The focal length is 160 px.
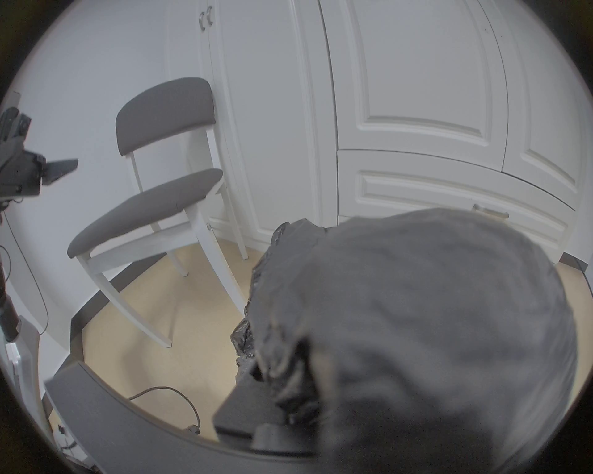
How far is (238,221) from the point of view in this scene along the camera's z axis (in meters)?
0.733

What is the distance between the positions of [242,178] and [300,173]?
0.244 meters

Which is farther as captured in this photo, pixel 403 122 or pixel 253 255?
pixel 253 255

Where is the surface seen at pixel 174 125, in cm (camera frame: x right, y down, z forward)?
(-40.4, -37.1, 37.8)

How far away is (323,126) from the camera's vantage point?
1.111 feet

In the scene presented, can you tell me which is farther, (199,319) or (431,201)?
(199,319)

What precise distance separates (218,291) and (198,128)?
24.36 inches

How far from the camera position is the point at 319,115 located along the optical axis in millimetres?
327

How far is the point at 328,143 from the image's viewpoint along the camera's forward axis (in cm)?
35.7

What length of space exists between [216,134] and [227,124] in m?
0.067

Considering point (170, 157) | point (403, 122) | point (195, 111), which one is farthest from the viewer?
point (170, 157)

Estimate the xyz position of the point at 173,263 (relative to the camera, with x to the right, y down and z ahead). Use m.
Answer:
(-0.585, 0.122, 0.640)

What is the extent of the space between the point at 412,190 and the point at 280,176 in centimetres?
37.0

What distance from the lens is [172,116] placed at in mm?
361

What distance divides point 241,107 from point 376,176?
0.451 metres

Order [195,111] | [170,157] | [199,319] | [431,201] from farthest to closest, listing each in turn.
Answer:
[170,157]
[199,319]
[195,111]
[431,201]

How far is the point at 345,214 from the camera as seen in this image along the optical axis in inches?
17.47

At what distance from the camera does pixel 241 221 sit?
717 mm

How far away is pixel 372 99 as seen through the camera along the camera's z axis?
25.3 cm

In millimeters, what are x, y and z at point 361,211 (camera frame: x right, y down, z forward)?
(176, -69, 415)

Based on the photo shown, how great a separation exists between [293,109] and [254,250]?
0.641 metres

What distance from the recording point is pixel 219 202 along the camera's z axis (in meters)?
0.732

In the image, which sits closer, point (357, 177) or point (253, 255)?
point (357, 177)
